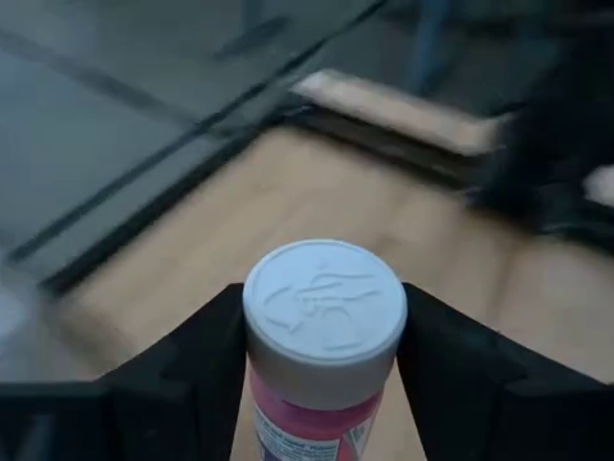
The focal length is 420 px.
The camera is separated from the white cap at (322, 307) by 9 cm.
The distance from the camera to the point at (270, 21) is 298 cm.
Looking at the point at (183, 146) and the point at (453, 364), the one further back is the point at (183, 146).
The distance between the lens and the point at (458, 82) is 244 cm.
